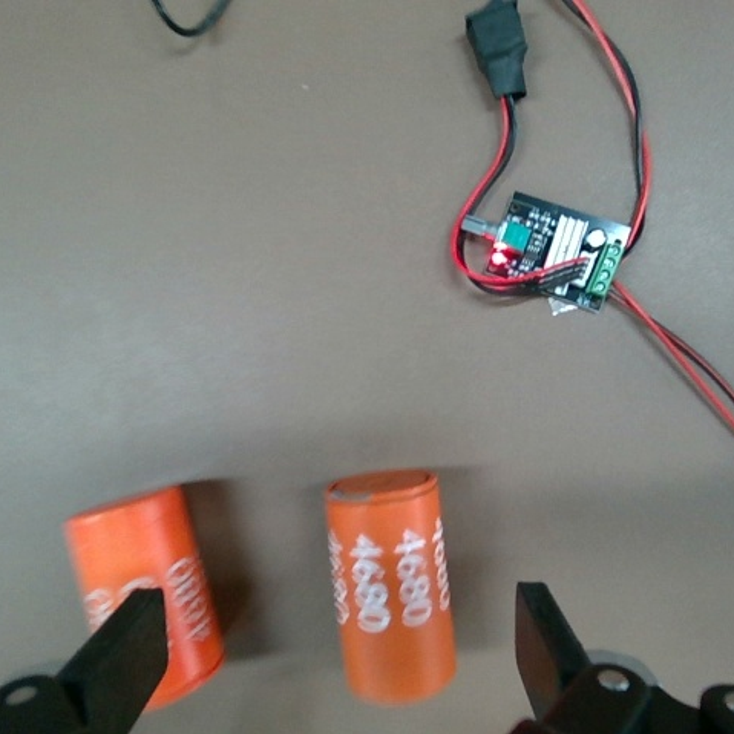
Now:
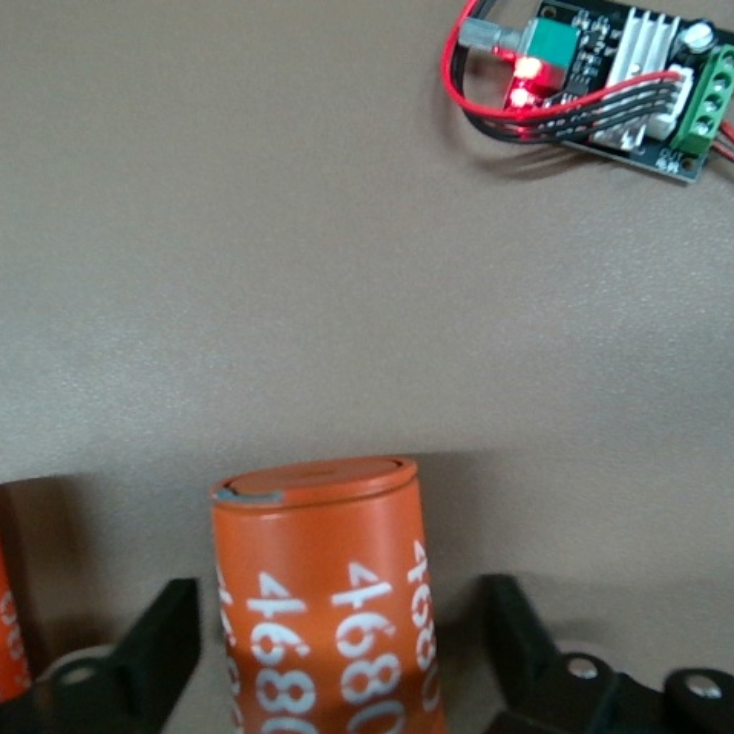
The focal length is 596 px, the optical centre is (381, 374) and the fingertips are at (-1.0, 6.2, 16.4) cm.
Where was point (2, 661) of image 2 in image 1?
[202, 584]
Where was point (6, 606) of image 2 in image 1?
[198, 554]
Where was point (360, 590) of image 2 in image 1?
[410, 544]
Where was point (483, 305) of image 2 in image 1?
[475, 380]
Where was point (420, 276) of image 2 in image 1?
[438, 362]
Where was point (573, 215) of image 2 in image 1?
[529, 328]
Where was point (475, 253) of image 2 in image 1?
[471, 349]
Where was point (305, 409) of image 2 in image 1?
[368, 440]
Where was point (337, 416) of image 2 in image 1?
[387, 444]
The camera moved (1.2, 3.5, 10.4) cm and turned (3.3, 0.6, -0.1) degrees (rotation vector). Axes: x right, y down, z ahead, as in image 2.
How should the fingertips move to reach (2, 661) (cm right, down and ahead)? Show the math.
Match in image 1: (202, 584)
Lens distortion: small
With the camera's turn undone = (202, 584) rotated by (-3.3, -0.6, 0.1) degrees = (191, 624)
Disparity in x = 191 - 2 = 189 px
Pixels from centre = 191 - 381 = -190 px
Depth = (focal length * move right - pixels from centre * move ahead) / disparity = (596 * 1.2 - (-190) * 10.4) / 189 = (715.2 - (-1976)) / 189 = 2691.2 / 189 = 14.2 cm
Right of the camera ~ -9.1 cm
Down from the camera ~ 7.0 cm
From the fingertips = (right, down, depth) - fingertips = (-9.1, 7.0, 14.2) - (-1.0, 6.2, 16.4) = (-8.1, 0.8, -2.2) cm
If I closed now, would that point be between the fingertips? no
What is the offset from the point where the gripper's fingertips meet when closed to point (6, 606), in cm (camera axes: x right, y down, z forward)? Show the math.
Match in image 1: (198, 554)
Lens distortion: small
With the camera's turn undone = (198, 554) rotated by (-3.3, -0.6, 0.1) degrees = (187, 593)
Disparity in x = 187 - 6 = 181 px
Pixels from centre = 187 - 381 = -194 px
Depth = (focal length * move right - pixels from centre * move ahead) / disparity = (596 * 1.2 - (-194) * 10.4) / 181 = (715.2 - (-2017.6)) / 181 = 2732.8 / 181 = 15.1 cm
Right of the camera = (x - centre x) * depth / focal length = (6 - 381) * 15.1 / 596 = -9.5 cm
Down from the camera = (y - centre y) * depth / focal length = (606 - 374) * 15.1 / 596 = 5.9 cm
From the fingertips = (right, down, depth) - fingertips = (-9.5, 5.9, 15.1) - (-1.0, 6.2, 16.4) = (-8.5, -0.3, -1.3) cm
If I closed now, would that point be between the fingertips? no
